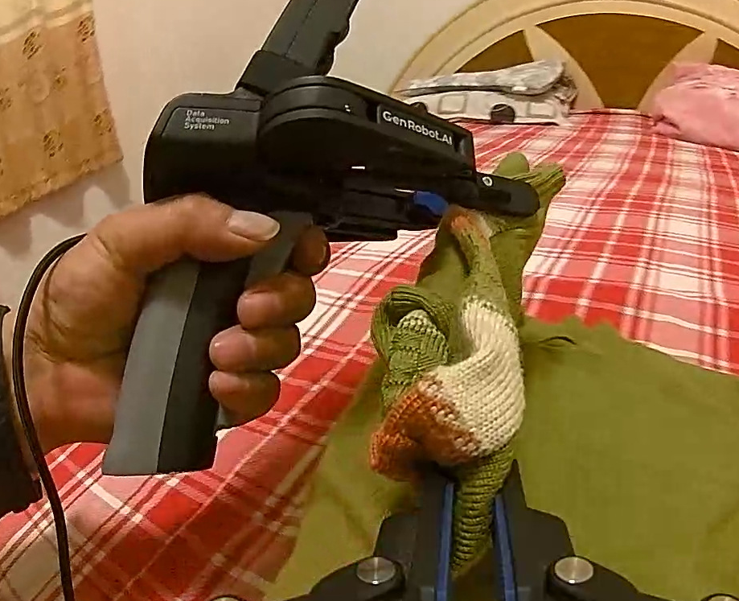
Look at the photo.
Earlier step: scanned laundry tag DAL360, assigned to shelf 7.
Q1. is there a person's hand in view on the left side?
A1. Yes, a hand is visible on the left side.

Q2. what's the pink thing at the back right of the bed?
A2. A pillow

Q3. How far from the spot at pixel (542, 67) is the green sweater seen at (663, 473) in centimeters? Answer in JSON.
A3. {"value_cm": 147.1}

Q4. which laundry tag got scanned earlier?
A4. The scanned laundry tag was DAL360.

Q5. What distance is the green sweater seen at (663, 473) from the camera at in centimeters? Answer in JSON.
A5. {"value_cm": 20.5}

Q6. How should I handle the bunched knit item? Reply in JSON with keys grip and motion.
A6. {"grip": "gentle but firm, on a thick fold of the knit", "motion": "slow, without yanking, so the stitches don't stretch or snag"}

